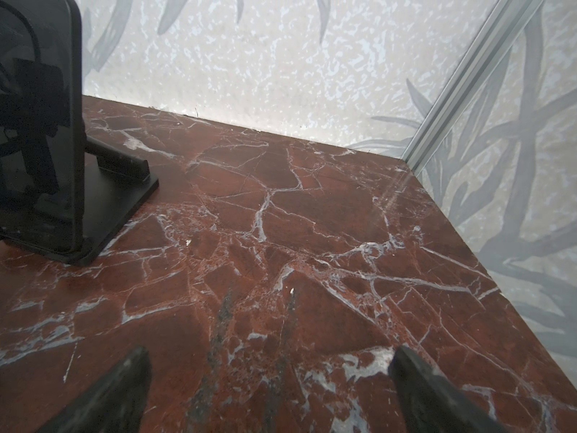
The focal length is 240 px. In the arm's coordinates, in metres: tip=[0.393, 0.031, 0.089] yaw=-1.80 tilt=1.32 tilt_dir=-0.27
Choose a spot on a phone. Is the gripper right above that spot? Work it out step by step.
Phone: pixel (16, 42)
Spot straight below the gripper: (239, 413)
Offset right in the image ~ -0.144 m
Offset up in the image ~ 0.117 m
Image right, in the arm's axes = (cos(yaw), sin(yaw)) = (cos(-1.80), sin(-1.80)) = (-0.227, -0.974)
Image up, in the arm's axes = (-sin(yaw), cos(yaw)) = (0.974, -0.227)
Move = offset right * image right + offset up * image up = -0.144 * (-0.227, -0.974) + 0.117 * (0.974, -0.227) = (0.147, 0.114) m
Goal = tip + move = (0.393, 0.031) + (0.147, 0.114) = (0.540, 0.145) m
Length of the move = sqrt(0.147**2 + 0.114**2) = 0.186 m
Lined up (within 0.02 m)? 0.186 >= 0.02, so no
